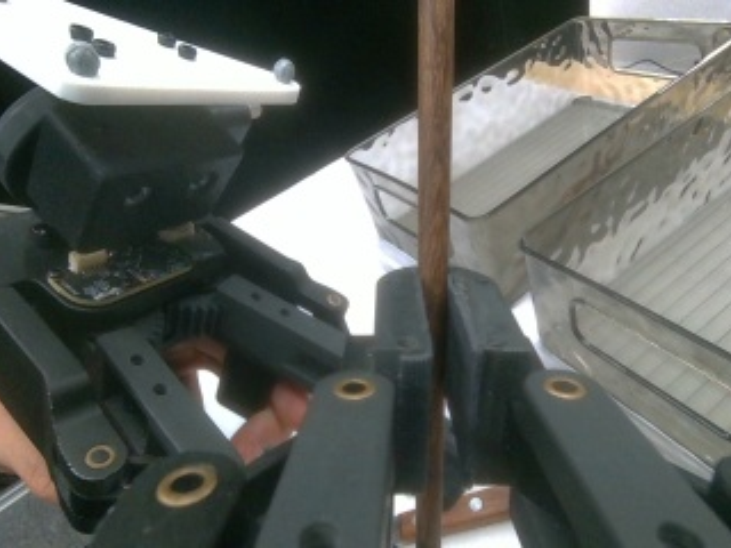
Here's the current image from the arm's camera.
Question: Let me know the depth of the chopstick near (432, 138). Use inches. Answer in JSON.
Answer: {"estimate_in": 3.3}

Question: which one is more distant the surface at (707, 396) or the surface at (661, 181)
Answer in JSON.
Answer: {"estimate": "surface at (661, 181)"}

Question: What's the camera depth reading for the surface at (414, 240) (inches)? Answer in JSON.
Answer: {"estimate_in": 13.9}

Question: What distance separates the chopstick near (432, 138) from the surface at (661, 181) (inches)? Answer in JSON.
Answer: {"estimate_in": 10.0}

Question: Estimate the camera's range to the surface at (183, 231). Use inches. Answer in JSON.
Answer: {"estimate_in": 6.3}

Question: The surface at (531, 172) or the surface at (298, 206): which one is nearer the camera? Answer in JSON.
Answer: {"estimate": "surface at (531, 172)"}

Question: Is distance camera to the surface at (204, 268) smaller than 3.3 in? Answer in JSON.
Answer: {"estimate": false}

